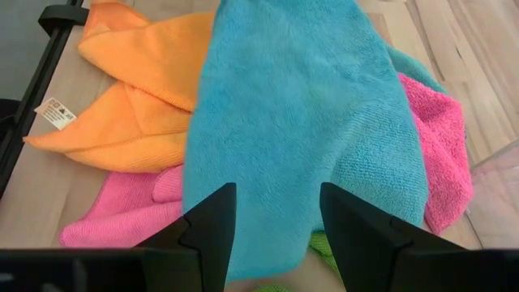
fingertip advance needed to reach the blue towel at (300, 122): 11 centimetres
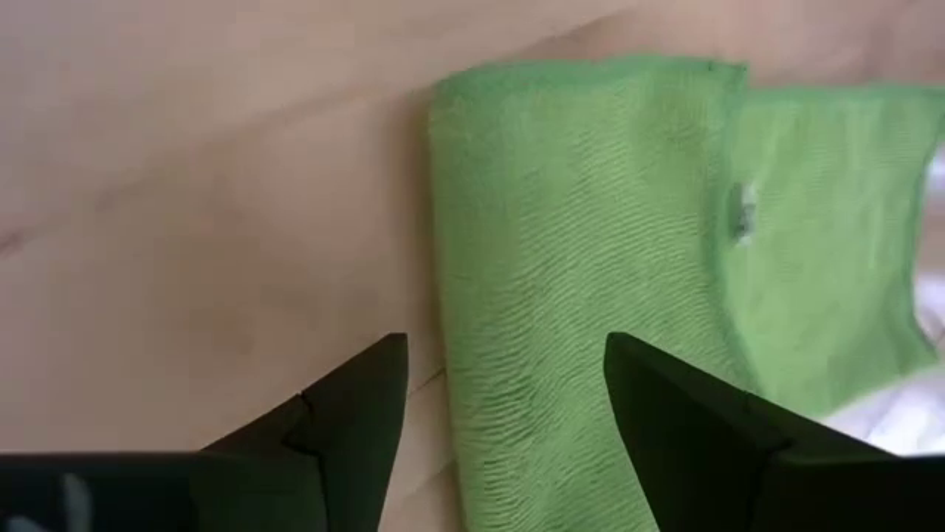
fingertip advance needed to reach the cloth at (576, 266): 3 centimetres
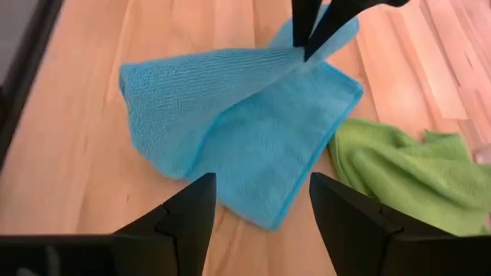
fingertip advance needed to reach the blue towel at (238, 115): 13 centimetres
